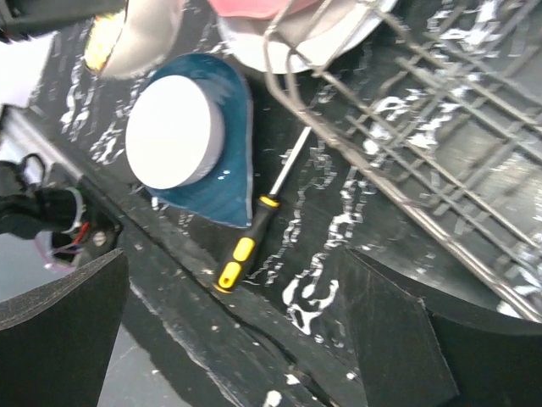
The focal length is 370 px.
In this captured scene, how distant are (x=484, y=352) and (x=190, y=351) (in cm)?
38.2

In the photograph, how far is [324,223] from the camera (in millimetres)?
332

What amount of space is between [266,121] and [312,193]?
0.089 meters

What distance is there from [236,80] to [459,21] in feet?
0.614

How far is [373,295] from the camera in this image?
0.114 metres

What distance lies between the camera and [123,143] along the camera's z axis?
0.478 meters

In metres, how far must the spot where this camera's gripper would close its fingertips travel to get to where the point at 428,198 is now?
0.198

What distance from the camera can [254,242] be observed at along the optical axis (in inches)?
13.67

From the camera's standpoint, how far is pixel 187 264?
416 millimetres

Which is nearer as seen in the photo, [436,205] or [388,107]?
[436,205]

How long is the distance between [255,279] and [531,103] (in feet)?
0.851

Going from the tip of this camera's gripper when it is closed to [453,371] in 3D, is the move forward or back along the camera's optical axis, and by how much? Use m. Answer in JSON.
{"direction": "back", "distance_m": 0.075}

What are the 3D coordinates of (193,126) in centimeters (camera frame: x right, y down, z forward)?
(-7.3, -7.1, 33.7)

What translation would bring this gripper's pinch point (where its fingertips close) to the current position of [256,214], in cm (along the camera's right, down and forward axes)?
(0.0, -1.1, 19.6)

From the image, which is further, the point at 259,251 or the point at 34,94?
the point at 34,94

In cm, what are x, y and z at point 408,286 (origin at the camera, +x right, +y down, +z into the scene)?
(3.7, 2.2, 10.2)

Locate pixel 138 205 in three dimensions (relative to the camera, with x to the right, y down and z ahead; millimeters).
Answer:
(-171, 3, 459)

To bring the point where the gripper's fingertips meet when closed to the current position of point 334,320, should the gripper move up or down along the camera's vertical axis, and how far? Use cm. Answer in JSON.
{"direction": "down", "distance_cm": 8.1}

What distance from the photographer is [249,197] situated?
1.108ft

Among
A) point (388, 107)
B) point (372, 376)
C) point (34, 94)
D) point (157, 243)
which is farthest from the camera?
point (34, 94)

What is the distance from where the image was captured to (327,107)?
33.7 centimetres

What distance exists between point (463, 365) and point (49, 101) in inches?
26.85

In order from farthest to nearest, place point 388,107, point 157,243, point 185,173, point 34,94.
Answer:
point 34,94 → point 157,243 → point 185,173 → point 388,107

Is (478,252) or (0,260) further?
(0,260)

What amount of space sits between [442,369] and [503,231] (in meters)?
0.226

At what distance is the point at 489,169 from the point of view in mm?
273

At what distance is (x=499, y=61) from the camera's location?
274 mm
